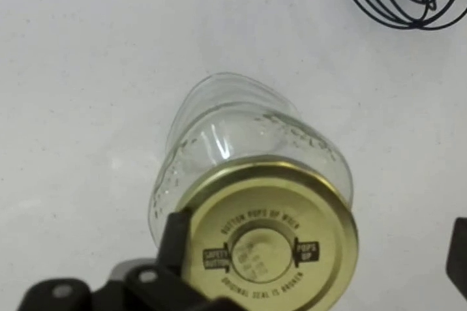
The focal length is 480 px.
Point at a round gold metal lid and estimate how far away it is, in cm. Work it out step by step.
Position in the image: (272, 244)
Edge pixels: (182, 196), (351, 276)
Span in the image = √((351 − 182)² + (276 − 196)²) = 187 px
Actual span ≈ 6.2 cm
Distance = focal length × actual span ÷ span in the image = 480 × 6.2 ÷ 187 = 15.9 cm
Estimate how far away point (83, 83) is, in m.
0.32
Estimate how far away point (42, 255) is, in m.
0.35
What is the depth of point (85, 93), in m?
0.32
